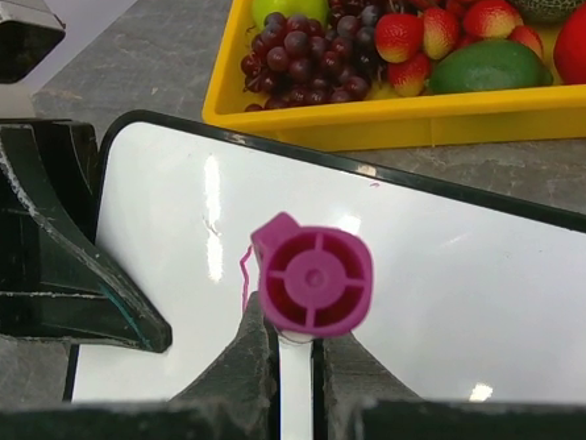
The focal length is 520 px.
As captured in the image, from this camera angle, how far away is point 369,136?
1.391ft

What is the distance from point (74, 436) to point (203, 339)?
0.205 m

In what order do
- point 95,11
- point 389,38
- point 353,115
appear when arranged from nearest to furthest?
point 353,115 < point 389,38 < point 95,11

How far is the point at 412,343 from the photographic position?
0.630 ft

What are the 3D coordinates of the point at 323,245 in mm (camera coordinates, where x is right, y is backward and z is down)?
(4, -67, 3)

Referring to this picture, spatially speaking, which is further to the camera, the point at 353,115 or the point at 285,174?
the point at 353,115

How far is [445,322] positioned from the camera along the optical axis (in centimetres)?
18.6

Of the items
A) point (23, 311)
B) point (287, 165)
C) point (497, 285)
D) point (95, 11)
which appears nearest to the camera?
point (497, 285)

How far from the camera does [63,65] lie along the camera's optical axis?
64.1cm

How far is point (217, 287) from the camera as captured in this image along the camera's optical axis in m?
0.232

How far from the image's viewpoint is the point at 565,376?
0.167m

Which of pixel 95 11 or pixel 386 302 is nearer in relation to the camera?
pixel 386 302

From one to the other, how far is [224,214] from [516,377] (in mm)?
135

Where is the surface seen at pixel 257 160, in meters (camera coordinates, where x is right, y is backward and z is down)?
(-0.015, -0.223, -0.025)

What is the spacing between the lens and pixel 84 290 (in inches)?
9.80

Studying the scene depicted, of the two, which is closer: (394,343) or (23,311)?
(394,343)

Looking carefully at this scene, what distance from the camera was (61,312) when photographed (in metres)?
0.253

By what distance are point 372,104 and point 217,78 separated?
14.4cm

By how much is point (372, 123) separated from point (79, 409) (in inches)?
15.21

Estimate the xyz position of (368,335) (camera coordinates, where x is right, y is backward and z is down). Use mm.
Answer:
(30, -200, 45)

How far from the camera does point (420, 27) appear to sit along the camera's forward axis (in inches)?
16.66

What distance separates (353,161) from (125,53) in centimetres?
50.1

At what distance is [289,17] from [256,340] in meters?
0.431
